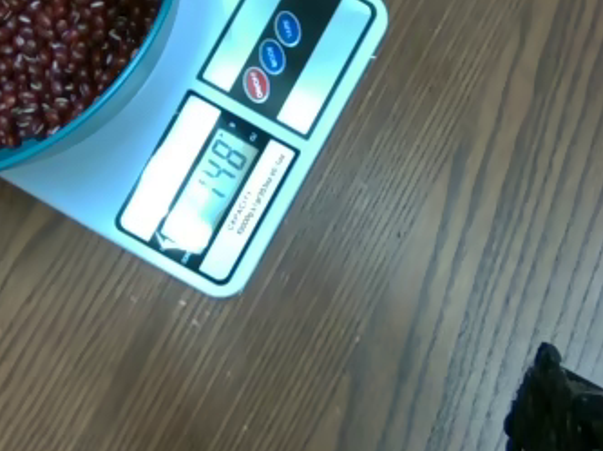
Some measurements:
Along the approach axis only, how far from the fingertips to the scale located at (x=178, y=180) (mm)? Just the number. 158
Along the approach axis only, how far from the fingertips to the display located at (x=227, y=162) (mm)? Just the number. 162
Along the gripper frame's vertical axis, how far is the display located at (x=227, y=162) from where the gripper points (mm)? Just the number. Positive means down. 32
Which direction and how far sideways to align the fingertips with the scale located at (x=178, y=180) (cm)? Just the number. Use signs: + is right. -2.9
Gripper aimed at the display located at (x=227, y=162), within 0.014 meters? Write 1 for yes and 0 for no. 0
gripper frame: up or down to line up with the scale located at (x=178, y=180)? down
